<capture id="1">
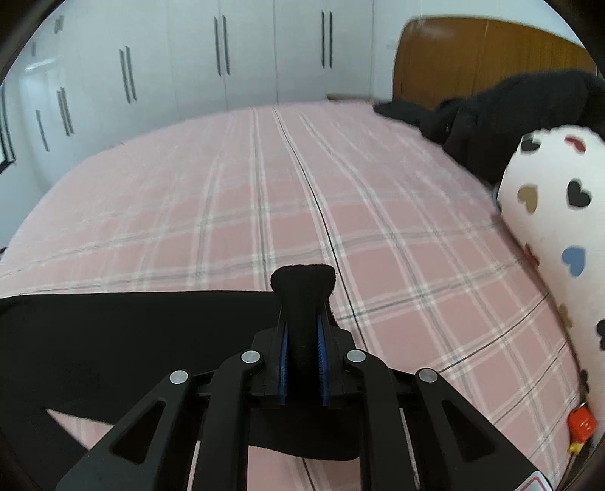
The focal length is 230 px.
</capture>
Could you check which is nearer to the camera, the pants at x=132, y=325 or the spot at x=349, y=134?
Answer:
The pants at x=132, y=325 are nearer.
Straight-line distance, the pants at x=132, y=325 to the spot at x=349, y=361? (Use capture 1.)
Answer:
Roughly 0.187m in a straight line.
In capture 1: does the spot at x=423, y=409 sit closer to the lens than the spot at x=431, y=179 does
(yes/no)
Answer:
yes
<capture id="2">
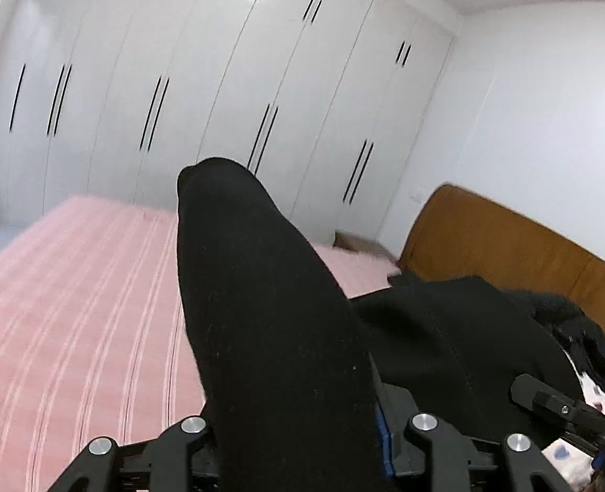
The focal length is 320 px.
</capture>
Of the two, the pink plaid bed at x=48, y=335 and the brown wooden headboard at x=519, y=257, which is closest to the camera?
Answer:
It's the pink plaid bed.
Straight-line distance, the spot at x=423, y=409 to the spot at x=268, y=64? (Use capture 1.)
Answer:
About 1.710m, straight-line.
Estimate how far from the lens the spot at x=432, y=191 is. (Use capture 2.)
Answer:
The spot at x=432, y=191 sits about 1.996m away.
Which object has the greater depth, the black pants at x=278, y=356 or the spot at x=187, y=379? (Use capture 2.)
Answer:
Looks like the spot at x=187, y=379.
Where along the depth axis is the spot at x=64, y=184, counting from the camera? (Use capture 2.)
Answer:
Estimated at 1.644m.
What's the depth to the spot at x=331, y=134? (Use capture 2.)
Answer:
Close to 2.022m.
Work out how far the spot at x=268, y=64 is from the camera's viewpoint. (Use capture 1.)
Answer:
The depth is 1.157m.
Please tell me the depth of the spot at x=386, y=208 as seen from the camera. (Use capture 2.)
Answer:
Depth: 2.316m.
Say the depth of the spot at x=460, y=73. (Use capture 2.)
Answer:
That's 1.885m.
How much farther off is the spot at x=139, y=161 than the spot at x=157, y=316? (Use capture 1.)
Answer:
0.252m, approximately.
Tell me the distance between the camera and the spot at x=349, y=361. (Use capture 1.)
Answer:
Approximately 0.074m.
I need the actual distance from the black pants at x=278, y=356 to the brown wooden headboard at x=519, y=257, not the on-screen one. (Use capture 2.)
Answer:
About 1.443m apart.
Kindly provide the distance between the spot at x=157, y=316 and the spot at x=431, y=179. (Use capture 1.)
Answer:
They're about 0.396m apart.
